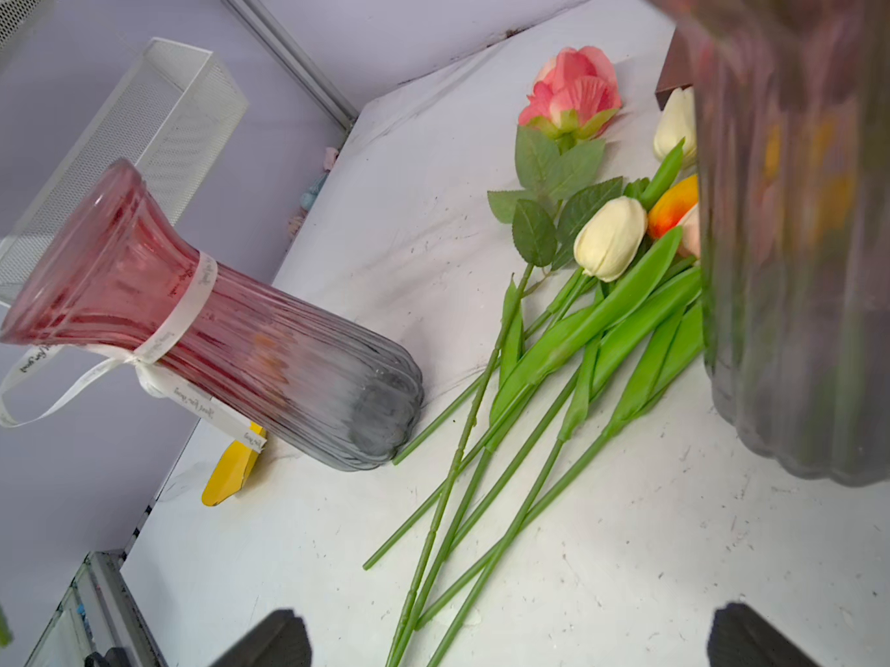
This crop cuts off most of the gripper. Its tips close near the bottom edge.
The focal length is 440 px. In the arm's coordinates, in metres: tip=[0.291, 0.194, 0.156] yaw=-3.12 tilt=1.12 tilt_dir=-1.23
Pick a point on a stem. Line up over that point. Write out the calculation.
Stem: pixel (543, 475)
Where the gripper would land: (673, 655)
Offset right in the image ~ -0.055 m
Offset up in the image ~ 0.085 m
Image right, in the arm's axes = (cos(yaw), sin(yaw)) = (cos(-3.12), sin(-3.12)) = (-1.000, -0.022)
Image up, in the arm's axes = (-sin(yaw), cos(yaw)) = (0.022, -1.000)
Move = offset right * image right + offset up * image up = -0.055 * (-1.000, -0.022) + 0.085 * (0.022, -1.000) = (0.057, -0.084) m
New position = tip + move = (0.291, 0.194) + (0.057, -0.084) = (0.348, 0.110) m
Distance to move = sqrt(0.057**2 + (-0.084)**2) = 0.102 m
Lined up already (within 0.02 m)? 0.102 >= 0.02, so no
